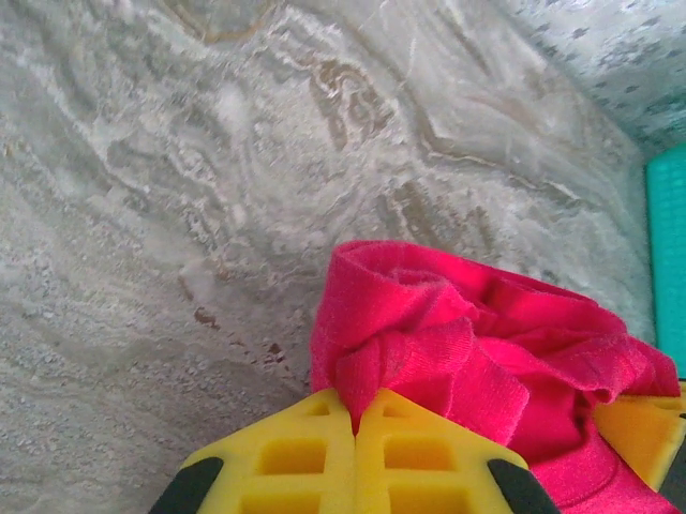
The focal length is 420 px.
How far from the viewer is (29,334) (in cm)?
13.3

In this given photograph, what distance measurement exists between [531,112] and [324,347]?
32.0 centimetres

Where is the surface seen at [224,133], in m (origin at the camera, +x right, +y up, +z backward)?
(-0.053, 0.053, -0.179)

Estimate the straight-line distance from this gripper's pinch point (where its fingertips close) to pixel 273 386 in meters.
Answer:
0.097

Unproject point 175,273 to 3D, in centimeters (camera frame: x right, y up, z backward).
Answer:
(-6.6, -0.6, -16.1)

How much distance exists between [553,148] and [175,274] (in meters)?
0.324

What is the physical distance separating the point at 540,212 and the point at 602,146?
0.154 meters

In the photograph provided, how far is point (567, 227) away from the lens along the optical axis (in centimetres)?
35.5

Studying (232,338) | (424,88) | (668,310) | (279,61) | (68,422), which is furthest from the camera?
(668,310)

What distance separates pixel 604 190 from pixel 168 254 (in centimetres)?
40.9

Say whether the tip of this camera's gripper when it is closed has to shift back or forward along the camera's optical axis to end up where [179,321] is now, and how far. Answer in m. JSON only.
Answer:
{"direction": "forward", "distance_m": 0.068}

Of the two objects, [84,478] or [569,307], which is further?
[569,307]

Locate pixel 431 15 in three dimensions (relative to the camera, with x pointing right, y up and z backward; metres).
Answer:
(0.054, 0.158, -0.272)

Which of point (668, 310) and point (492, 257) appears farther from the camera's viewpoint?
point (668, 310)

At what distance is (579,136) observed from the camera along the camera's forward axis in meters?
0.386

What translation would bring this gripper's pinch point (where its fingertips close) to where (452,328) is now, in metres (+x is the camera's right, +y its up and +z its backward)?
(0.024, 0.018, -0.010)

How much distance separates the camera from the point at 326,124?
0.212 metres

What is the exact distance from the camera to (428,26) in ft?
0.883

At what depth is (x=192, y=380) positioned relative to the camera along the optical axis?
0.529 feet

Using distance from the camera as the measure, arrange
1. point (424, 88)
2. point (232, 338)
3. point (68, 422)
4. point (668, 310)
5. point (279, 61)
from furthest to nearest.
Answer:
point (668, 310), point (424, 88), point (279, 61), point (232, 338), point (68, 422)

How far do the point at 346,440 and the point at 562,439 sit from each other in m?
0.147

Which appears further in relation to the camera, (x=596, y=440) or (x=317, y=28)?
(x=317, y=28)

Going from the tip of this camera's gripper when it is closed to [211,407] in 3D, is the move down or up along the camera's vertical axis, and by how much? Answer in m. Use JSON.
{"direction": "down", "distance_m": 0.024}

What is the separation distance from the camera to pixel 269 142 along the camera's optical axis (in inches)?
7.54

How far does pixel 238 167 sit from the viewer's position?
18.1 cm

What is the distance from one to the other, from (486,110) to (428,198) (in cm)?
9.8

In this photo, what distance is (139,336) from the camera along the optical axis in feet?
0.498
